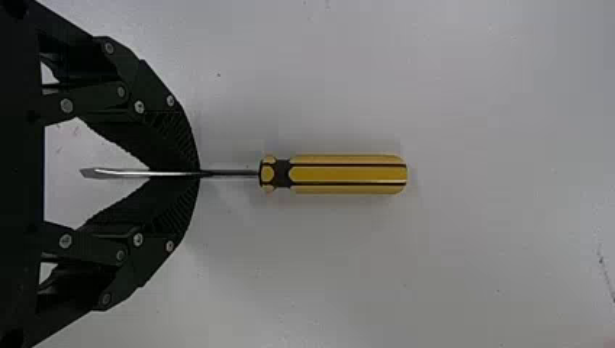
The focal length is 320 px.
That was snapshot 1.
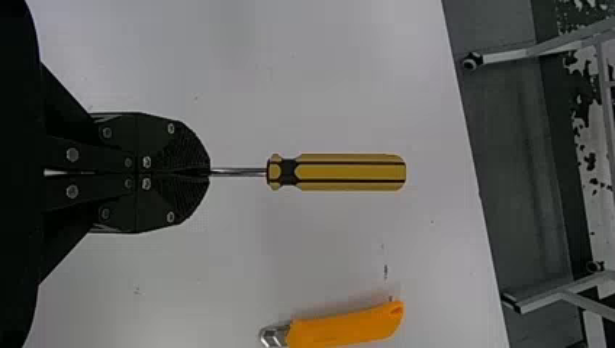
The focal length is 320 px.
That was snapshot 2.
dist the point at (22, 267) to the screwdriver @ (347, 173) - 13.4 cm
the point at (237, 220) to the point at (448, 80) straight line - 27.9 cm
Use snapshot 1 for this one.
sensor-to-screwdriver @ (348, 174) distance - 16.1 cm
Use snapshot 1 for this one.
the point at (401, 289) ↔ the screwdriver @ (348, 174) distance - 7.5 cm
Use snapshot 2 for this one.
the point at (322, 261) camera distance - 33.2 cm
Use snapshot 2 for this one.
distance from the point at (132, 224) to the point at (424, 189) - 30.0 cm
